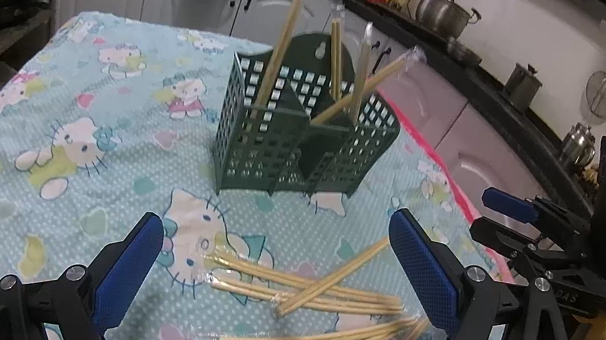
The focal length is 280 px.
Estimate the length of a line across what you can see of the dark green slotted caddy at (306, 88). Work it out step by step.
True size: about 17.4 cm
Edge pixels: (305, 192), (308, 33)
Size in the image = sqrt((308 - 305)^2 + (192 - 33)^2) = 159 px
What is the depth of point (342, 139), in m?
0.268
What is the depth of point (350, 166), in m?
0.303
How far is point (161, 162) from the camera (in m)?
0.275
